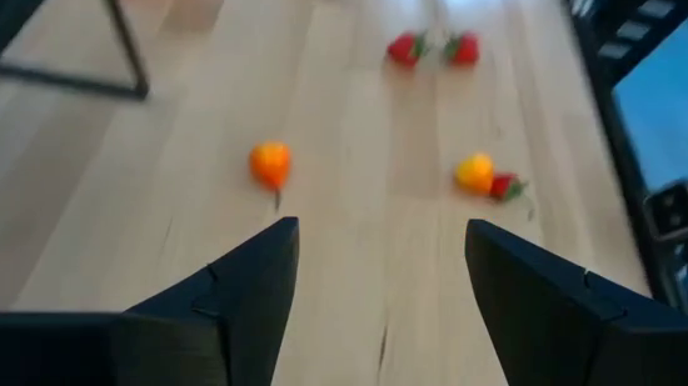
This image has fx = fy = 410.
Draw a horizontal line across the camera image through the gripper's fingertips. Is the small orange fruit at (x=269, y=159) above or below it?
Above
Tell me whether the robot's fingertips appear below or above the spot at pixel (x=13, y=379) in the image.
Above
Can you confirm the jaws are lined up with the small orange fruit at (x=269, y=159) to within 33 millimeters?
No
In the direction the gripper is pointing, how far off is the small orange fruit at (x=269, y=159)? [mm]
196
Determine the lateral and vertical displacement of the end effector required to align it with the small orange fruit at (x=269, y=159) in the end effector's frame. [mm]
67 to the left; 46 down
